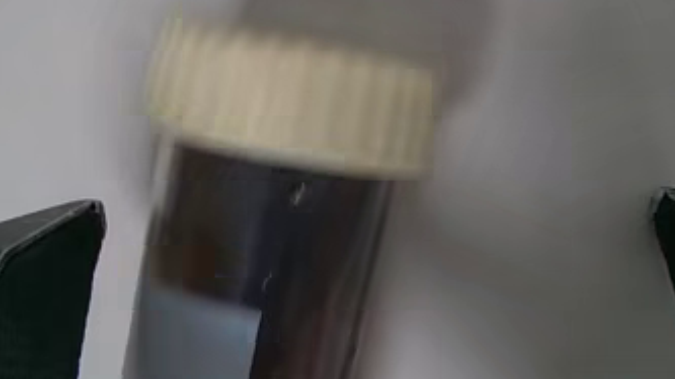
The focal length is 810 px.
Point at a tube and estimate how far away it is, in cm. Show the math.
Location: (282, 159)
Endpoints: (132, 328), (355, 357)
Size in the image = √((355 - 132)² + (357 - 328)²) = 225 px
Physical size ≈ 2.5 cm
Distance = focal length × physical size / size in the image = 810 × 2.5 / 225 = 9.0 cm
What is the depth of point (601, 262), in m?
0.100
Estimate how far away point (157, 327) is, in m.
0.089
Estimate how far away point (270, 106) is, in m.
0.085
